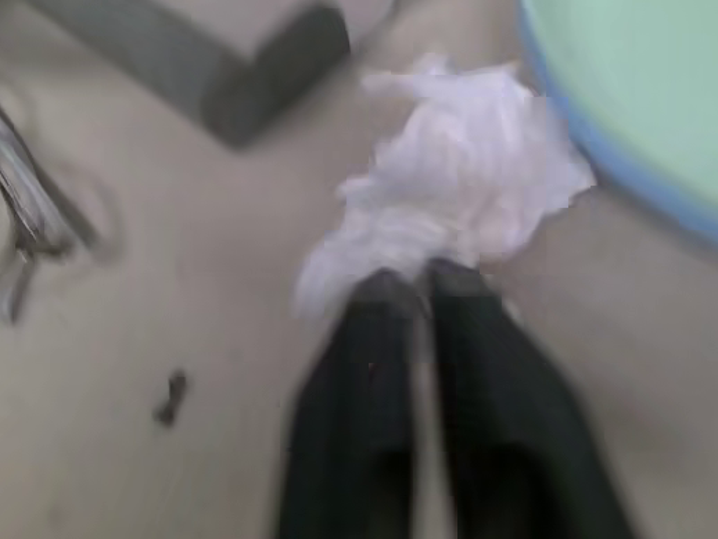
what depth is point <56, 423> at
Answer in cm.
about 14.9 cm
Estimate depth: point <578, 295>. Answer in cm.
about 12.8 cm
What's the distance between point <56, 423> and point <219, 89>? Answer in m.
about 0.107 m
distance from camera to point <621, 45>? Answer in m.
about 0.151 m
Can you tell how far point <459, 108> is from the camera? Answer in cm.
about 11.5 cm
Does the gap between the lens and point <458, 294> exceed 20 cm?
no
